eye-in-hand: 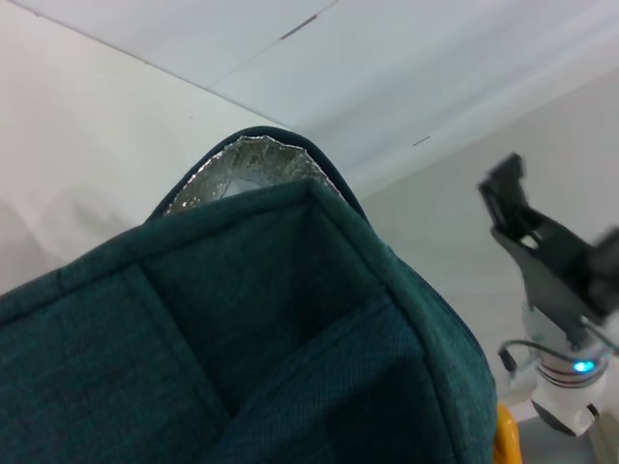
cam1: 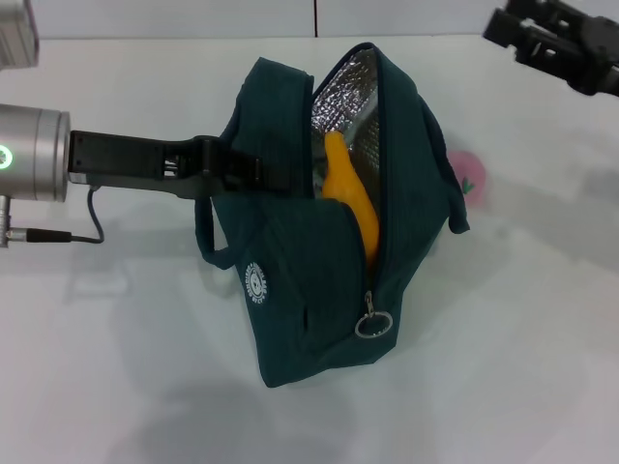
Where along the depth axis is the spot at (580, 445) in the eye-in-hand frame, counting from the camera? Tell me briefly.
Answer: I'd estimate 85.6 cm.
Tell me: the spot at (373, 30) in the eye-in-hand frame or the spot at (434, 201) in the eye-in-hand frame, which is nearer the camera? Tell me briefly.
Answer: Looks like the spot at (373, 30) in the eye-in-hand frame.
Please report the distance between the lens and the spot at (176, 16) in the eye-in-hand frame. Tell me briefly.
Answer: Its depth is about 49.2 cm.
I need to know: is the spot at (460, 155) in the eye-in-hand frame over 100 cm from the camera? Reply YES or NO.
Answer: YES
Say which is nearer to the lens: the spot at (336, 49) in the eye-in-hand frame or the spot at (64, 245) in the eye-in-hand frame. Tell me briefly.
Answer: The spot at (64, 245) in the eye-in-hand frame, I think.
